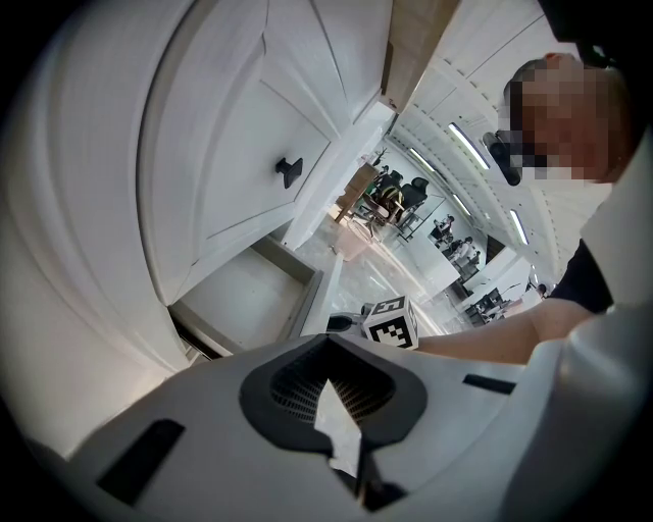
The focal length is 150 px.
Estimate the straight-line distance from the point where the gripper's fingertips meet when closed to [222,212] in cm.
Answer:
13.5

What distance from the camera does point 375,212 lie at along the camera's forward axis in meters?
2.027

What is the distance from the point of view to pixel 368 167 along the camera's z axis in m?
1.470

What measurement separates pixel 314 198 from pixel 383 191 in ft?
5.137

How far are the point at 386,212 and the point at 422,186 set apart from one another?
0.792 m

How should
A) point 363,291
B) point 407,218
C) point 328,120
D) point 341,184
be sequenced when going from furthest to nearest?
point 407,218, point 363,291, point 341,184, point 328,120

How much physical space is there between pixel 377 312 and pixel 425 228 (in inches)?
208.33

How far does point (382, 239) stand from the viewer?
9.060ft

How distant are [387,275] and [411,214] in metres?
4.080

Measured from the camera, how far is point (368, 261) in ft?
5.462

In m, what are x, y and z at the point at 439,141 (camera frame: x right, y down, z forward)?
(3.201, -3.453, 3.148)

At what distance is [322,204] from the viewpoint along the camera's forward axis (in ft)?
2.645

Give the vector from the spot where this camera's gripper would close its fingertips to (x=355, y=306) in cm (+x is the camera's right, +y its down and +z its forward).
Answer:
(17.8, 25.1, 88.4)

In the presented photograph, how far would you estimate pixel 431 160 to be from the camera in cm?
439.6

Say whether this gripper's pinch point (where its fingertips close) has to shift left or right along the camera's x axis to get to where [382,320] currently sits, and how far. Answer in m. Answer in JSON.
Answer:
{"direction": "right", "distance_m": 0.068}

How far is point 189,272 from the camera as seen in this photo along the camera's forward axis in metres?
0.104

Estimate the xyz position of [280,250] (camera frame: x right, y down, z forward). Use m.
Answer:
(-0.114, -0.026, 0.358)

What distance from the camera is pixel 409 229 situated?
4.560m

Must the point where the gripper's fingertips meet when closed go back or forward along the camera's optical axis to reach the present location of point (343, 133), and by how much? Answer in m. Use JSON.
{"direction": "forward", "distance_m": 0.101}

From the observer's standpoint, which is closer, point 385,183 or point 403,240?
point 385,183

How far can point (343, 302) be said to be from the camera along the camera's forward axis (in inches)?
37.55

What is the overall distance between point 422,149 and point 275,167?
659.3 centimetres

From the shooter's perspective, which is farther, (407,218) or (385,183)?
(407,218)

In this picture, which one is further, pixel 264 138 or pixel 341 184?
pixel 341 184

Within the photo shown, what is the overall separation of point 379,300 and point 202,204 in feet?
4.285

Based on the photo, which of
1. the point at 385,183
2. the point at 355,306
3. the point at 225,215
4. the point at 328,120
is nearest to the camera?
the point at 225,215

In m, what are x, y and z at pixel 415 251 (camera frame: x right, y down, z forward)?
(2.262, -0.249, 3.630)
